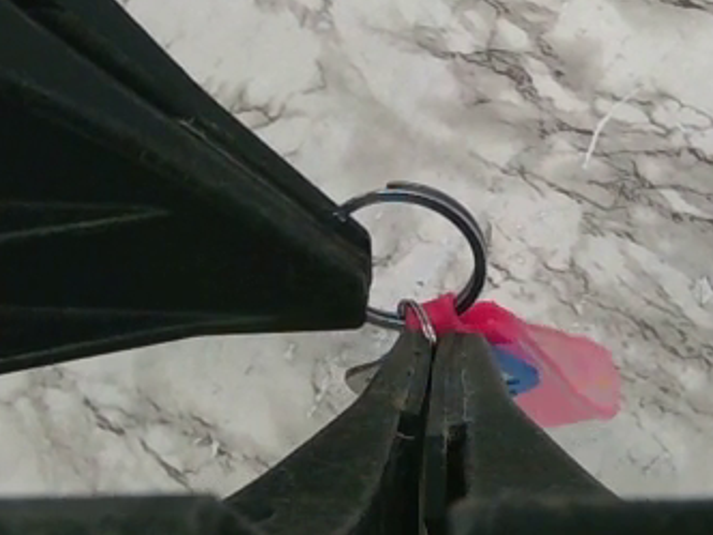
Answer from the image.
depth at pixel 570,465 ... 85 millimeters.
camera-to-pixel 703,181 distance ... 311 millimeters.
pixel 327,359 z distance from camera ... 361 millimeters.
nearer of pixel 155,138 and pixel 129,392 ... Pixel 155,138.
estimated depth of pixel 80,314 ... 145 millimeters.
